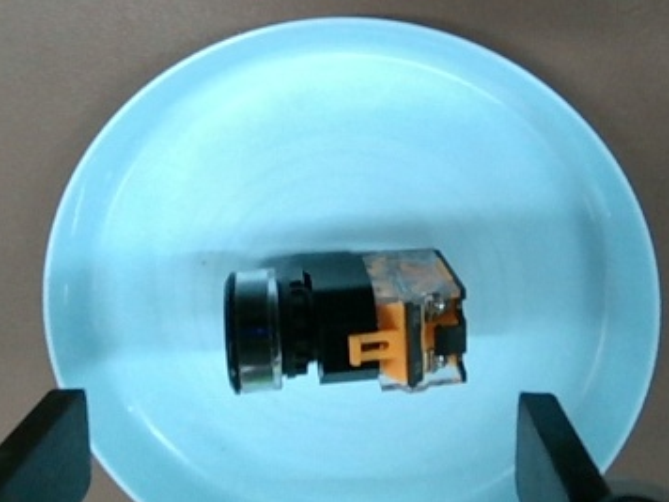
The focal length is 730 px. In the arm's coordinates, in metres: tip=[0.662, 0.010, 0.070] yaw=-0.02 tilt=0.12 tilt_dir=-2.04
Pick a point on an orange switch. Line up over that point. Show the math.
Orange switch: at (342, 329)
Spot straight below the gripper: (316, 360)
Error right in the picture ≈ 0.008 m
Error up in the picture ≈ 0.009 m
Picture right, in the arm's axes = (cos(yaw), sin(yaw)) = (cos(-0.02), sin(-0.02)) = (1.000, -0.020)
Picture up, in the arm's axes = (-sin(yaw), cos(yaw)) = (0.020, 1.000)
Move = error right × picture right + error up × picture up = 0.008 × (1.000, -0.020) + 0.009 × (0.020, 1.000) = (0.008, 0.009) m
Target = tip + move = (0.662, 0.010) + (0.008, 0.009) = (0.670, 0.019) m
Distance to move = √(0.008² + 0.009²) = 0.012 m
Already lined up (within 0.02 m)? 0.012 < 0.02, so yes
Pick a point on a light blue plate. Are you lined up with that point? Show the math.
Light blue plate: at (493, 132)
Spot straight below the gripper: (316, 360)
Error right in the picture ≈ 0.051 m
Error up in the picture ≈ 0.058 m
Picture right, in the arm's axes = (cos(yaw), sin(yaw)) = (cos(-0.02), sin(-0.02)) = (1.000, -0.020)
Picture up, in the arm's axes = (-sin(yaw), cos(yaw)) = (0.020, 1.000)
Move = error right × picture right + error up × picture up = 0.051 × (1.000, -0.020) + 0.058 × (0.020, 1.000) = (0.052, 0.057) m
Target = tip + move = (0.662, 0.010) + (0.052, 0.057) = (0.714, 0.067) m
Distance to move = √(0.052² + 0.057²) = 0.077 m
Lined up (within 0.02 m)? 0.077 ≥ 0.02, so no
